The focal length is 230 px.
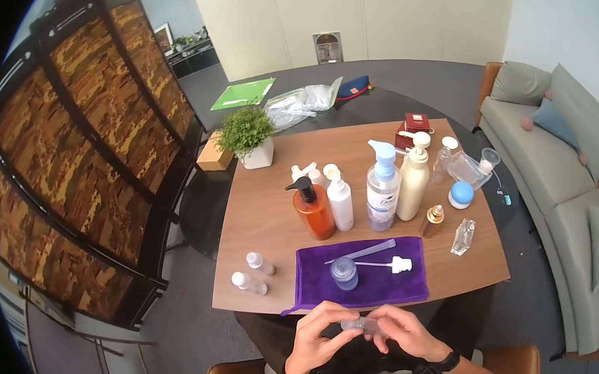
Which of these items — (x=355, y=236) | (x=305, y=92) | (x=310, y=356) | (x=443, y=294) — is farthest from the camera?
(x=305, y=92)

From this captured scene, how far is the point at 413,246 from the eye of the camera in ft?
1.46

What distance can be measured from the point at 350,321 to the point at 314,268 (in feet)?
0.66

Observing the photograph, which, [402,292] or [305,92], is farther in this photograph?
[305,92]

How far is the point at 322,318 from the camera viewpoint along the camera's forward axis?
11.57 inches

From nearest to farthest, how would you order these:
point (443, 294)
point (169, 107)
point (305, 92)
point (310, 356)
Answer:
point (310, 356), point (443, 294), point (305, 92), point (169, 107)

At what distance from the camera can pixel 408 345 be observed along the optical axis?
0.28 meters

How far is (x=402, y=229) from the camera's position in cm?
47.7

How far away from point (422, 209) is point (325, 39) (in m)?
2.05

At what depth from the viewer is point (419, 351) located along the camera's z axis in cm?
26.9

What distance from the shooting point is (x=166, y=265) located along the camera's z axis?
1.18 metres

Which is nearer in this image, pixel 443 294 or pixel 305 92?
pixel 443 294

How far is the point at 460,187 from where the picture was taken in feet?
1.47

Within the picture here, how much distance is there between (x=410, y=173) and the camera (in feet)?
1.23

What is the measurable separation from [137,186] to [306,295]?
1.22 meters

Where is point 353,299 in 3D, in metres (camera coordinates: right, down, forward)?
(0.104, 0.231, 0.421)

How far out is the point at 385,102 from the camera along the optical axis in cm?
80.1

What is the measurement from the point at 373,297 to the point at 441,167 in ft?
1.23

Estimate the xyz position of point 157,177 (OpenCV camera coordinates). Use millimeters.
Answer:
(-931, -63, 1290)

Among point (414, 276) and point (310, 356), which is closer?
point (310, 356)

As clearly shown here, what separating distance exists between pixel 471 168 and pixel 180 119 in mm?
1770

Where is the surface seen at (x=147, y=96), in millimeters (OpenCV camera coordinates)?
(-992, -560, 1144)

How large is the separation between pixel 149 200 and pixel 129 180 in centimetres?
19.7
